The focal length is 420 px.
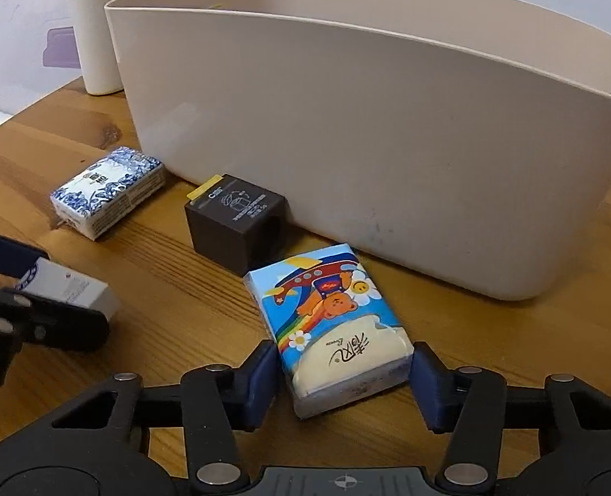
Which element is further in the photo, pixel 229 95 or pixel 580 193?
pixel 229 95

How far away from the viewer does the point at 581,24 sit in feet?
0.713

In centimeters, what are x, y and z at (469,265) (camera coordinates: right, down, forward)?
(7.2, 0.8, 17.5)

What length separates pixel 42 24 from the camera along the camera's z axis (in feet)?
2.364

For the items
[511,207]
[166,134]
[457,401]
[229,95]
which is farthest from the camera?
[166,134]

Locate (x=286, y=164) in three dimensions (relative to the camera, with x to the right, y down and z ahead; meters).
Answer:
(-0.009, -0.038, 0.189)

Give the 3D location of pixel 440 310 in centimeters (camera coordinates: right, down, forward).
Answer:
(6.4, 3.0, 19.0)

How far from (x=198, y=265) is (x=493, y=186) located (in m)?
0.147

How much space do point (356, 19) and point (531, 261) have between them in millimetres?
257

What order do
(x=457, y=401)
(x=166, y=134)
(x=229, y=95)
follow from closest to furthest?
1. (x=457, y=401)
2. (x=229, y=95)
3. (x=166, y=134)

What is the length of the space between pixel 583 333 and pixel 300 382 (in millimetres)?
150

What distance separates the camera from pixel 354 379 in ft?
0.419

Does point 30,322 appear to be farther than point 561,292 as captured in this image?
No

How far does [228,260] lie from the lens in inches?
7.98

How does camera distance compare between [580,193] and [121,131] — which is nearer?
[580,193]

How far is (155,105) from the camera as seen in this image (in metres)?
0.217

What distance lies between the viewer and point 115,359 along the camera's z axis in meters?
0.172

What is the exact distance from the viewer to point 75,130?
0.334m

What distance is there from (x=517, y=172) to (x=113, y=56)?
0.396 metres

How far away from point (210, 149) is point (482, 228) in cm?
14.0

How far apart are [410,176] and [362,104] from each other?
34 mm

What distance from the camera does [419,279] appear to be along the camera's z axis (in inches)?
8.02

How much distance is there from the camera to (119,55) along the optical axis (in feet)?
0.679
